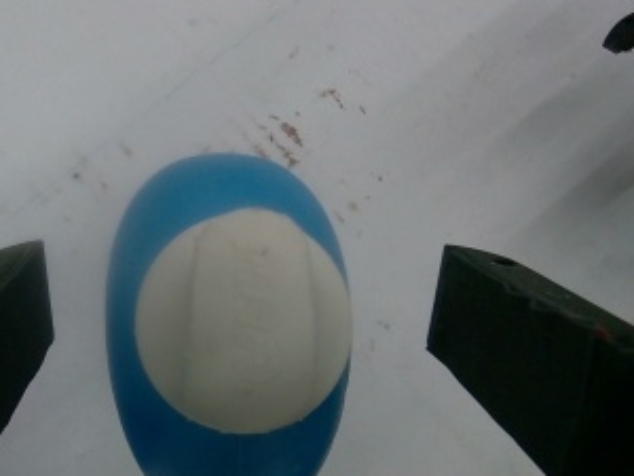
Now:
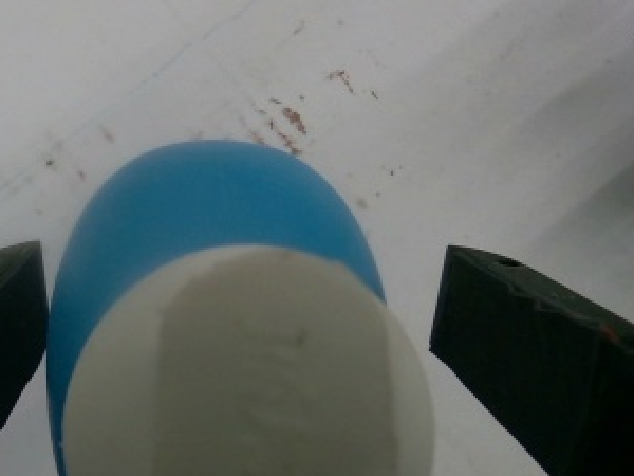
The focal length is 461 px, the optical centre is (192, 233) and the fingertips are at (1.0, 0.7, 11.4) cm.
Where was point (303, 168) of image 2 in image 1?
[296, 174]
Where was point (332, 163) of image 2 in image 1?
[326, 171]
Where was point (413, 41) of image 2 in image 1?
[396, 61]
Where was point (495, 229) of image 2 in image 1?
[477, 229]
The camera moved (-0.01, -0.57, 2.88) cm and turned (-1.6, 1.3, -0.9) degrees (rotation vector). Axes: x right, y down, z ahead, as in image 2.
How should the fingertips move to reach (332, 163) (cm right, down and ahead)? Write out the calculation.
Same point in image 1: (326, 171)
Lens distortion: small
Without the rotation = (326, 171) rotated by (1.6, -1.3, 0.9) degrees = (316, 160)
Shift in x = 316 - 332 = -16 px
Pixels from centre = 316 - 192 = 124 px
Depth = (focal length * move right - pixels from centre * move ahead) / shift = (461 * (-0.01) - 124 * 2.88) / (-16) = (-4.61 - 357.12) / (-16) = -361.73 / (-16) = 22.6 cm
Right of the camera = (x - centre x) * depth / focal length = (332 - 192) * 22.6 / 461 = 6.9 cm
Down from the camera = (y - centre y) * depth / focal length = (163 - 233) * 22.6 / 461 = -3.4 cm
From the fingertips = (right, down, depth) - fingertips = (6.9, -3.4, 22.6) - (1.0, 0.7, 11.4) = (5.9, -4.1, 11.2) cm
Would closing now pinch that exact spot? no
